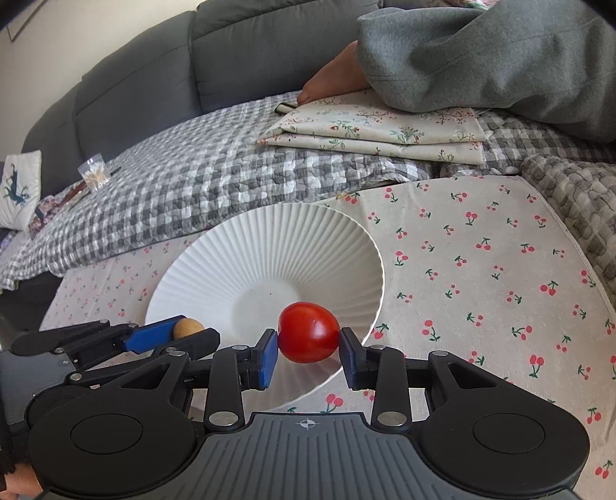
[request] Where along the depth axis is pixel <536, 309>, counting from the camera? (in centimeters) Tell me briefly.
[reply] The estimated depth of pixel <536, 309> from the camera is 17.5 centimeters.
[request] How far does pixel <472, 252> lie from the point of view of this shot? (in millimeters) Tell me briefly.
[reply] The distance from the camera to pixel <472, 252> is 236 millimeters.
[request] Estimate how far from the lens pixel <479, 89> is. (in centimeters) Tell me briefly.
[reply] Measured from the camera, pixel <479, 89> is 27.6 centimeters away.
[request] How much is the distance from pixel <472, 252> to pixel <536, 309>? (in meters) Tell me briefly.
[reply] The 3D distance between pixel <472, 252> and pixel <536, 309> comes to 0.083 meters.
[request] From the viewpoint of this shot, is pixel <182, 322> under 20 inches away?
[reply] yes
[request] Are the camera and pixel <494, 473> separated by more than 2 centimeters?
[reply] yes
